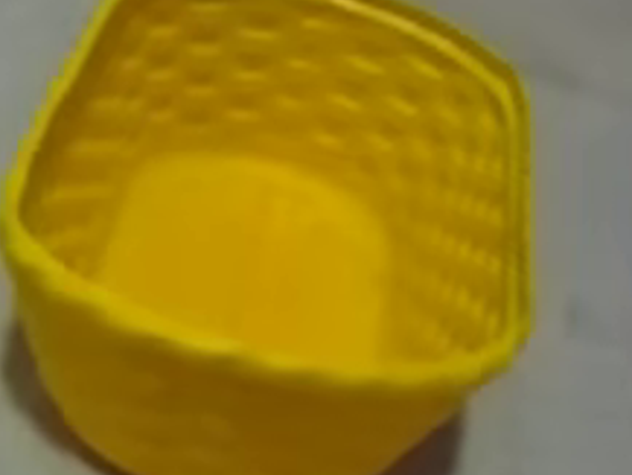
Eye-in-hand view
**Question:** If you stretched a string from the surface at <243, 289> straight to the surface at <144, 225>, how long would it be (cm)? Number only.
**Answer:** 5.3

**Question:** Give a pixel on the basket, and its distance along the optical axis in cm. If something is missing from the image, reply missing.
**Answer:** <219, 415>, 35.3 cm

